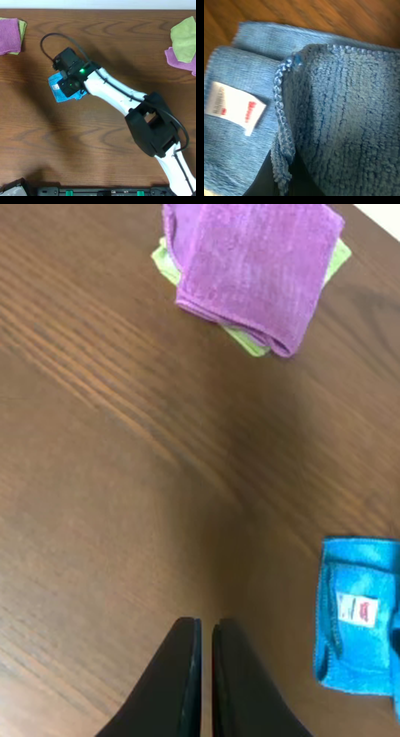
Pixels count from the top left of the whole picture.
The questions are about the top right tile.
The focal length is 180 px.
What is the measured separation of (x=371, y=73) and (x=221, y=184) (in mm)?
124

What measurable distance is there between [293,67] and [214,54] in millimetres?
60

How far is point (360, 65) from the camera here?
4.66 inches

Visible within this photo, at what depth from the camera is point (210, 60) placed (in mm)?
120

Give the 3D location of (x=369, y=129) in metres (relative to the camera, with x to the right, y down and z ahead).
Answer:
(0.043, 0.021, 0.120)

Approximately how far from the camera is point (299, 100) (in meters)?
0.12

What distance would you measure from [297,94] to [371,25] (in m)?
0.07

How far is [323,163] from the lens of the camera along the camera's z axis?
0.377 feet

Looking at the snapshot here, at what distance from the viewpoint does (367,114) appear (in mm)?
120

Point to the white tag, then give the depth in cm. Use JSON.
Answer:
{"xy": [233, 106], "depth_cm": 11.6}

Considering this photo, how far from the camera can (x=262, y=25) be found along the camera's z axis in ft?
0.39

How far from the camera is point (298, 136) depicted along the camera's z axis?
0.373 ft

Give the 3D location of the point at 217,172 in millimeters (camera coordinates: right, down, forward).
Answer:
(-58, 52, 116)

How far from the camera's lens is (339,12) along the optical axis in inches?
4.70

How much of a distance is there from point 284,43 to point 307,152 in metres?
0.07
